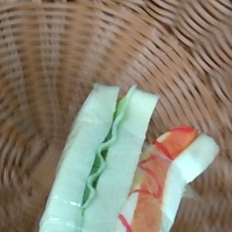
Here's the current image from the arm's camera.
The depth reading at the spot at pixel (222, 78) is 0.21 meters.
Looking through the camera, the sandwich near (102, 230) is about 0.12 meters away.
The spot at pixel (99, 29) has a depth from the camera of 0.21 meters.
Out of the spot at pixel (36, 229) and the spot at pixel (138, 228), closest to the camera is the spot at pixel (138, 228).
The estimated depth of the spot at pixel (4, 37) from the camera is 0.21 meters.
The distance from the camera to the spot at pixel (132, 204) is 0.13 meters.
